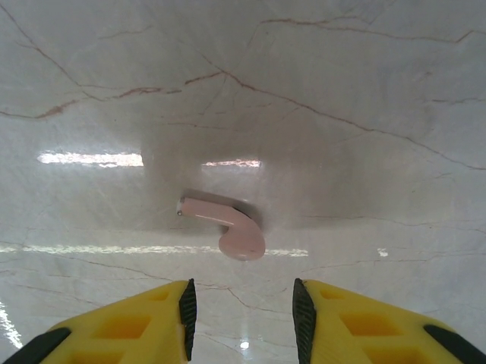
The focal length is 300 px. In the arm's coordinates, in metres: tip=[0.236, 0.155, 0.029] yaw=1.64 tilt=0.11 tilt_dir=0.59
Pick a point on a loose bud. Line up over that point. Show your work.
Loose bud: pixel (232, 227)
Where the gripper would land: (241, 265)
Offset right in the image ≈ -0.002 m
Offset up in the image ≈ 0.013 m
Image right, in the arm's axes = (cos(yaw), sin(yaw)) = (cos(1.64), sin(1.64)) = (-0.069, 0.998)
Image up, in the arm's axes = (-sin(yaw), cos(yaw)) = (-0.998, -0.069)
Move = offset right * image right + offset up * image up = -0.002 * (-0.069, 0.998) + 0.013 * (-0.998, -0.069) = (-0.013, -0.003) m
Target = tip + move = (0.236, 0.155) + (-0.013, -0.003) = (0.223, 0.152) m
Length of the move = sqrt((-0.013)^2 + (-0.003)^2) = 0.013 m
Lined up before the move (within 0.02 m)? 0.013 < 0.02, so yes
